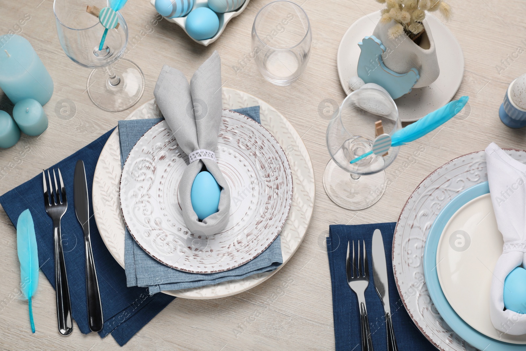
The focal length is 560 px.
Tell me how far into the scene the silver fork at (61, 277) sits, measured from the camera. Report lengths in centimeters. The camera is 72.0cm from the silver fork at (61, 277).
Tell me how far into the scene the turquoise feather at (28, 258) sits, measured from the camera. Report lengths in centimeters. The camera is 72.5cm from the turquoise feather at (28, 258).
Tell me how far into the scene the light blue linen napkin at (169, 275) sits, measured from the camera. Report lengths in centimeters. The camera is 68.9cm from the light blue linen napkin at (169, 275).
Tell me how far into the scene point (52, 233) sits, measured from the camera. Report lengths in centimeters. The camera is 74.3cm from point (52, 233).
